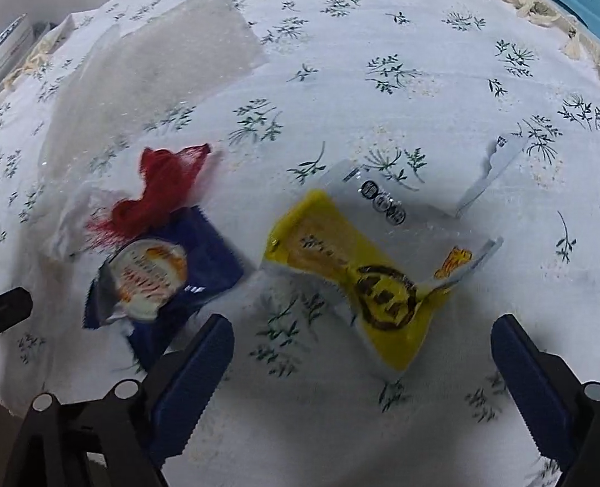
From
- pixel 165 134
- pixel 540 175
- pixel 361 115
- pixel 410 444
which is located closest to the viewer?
pixel 410 444

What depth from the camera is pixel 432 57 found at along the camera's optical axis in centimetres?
21.5

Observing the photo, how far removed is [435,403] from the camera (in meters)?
0.138

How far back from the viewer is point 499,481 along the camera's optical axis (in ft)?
0.379

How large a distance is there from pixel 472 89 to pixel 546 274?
0.136m

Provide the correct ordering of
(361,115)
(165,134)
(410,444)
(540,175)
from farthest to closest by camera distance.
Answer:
(165,134), (361,115), (540,175), (410,444)

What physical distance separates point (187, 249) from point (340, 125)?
11.7 cm

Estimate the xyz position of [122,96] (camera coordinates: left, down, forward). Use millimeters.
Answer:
(170, -129, 265)

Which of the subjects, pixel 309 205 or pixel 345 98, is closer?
pixel 309 205

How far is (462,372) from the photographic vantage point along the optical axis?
0.459ft

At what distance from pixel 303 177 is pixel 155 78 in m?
0.187

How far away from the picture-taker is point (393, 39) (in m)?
0.229

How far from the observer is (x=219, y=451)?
0.488 feet

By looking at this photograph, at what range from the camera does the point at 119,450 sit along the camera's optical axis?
0.179ft

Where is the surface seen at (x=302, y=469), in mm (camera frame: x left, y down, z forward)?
(4, 108, 138)

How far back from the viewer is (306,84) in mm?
224

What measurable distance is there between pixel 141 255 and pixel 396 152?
0.504 feet

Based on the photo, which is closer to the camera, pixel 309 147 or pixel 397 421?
pixel 397 421

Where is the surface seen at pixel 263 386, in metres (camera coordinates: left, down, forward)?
(0.020, 0.070, 0.158)

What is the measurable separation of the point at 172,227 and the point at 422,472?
7.03 inches

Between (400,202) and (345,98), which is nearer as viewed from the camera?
(400,202)

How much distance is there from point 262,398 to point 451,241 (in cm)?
12.3

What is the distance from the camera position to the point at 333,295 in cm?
16.6
